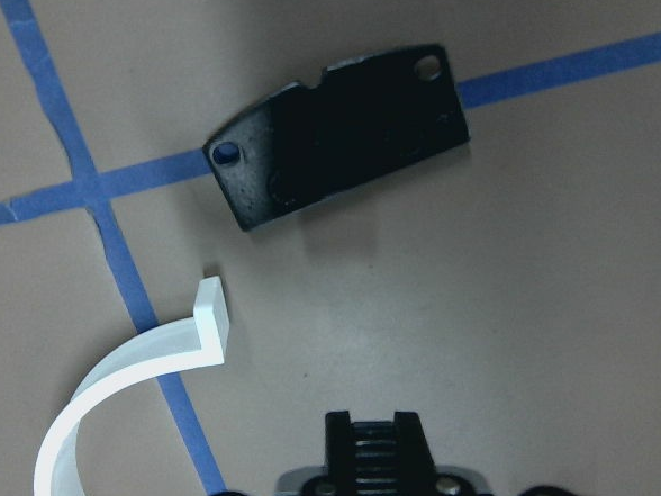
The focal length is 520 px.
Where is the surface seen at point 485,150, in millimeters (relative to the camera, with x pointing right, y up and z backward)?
(58, 37, -195)

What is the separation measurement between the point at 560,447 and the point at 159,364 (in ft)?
0.613

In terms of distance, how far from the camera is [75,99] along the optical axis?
0.183 meters

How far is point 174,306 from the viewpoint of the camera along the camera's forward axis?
0.689 ft

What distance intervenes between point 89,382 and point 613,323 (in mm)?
219

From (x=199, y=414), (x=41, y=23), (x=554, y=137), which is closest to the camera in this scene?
(x=41, y=23)

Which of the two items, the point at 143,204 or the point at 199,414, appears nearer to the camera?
the point at 143,204

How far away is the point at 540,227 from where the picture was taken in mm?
207

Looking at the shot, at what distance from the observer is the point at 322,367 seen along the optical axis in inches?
8.78

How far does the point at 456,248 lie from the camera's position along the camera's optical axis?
8.18 inches

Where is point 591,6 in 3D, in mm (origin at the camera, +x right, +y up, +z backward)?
(90, 83, -181)

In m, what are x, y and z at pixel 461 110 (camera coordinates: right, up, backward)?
(0.045, 0.047, -0.181)

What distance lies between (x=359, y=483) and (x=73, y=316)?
0.455 ft

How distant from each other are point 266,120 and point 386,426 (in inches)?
4.18

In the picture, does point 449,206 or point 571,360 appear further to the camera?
point 571,360

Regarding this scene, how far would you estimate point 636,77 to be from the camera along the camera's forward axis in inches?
7.45

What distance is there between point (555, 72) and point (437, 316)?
10.3cm

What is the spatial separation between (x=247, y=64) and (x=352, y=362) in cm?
12.6

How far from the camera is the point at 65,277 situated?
20.4cm

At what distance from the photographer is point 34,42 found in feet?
0.577

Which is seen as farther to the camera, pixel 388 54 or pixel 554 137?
pixel 554 137

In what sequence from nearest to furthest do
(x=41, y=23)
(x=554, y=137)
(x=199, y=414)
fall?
(x=41, y=23), (x=554, y=137), (x=199, y=414)

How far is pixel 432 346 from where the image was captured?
0.223 meters
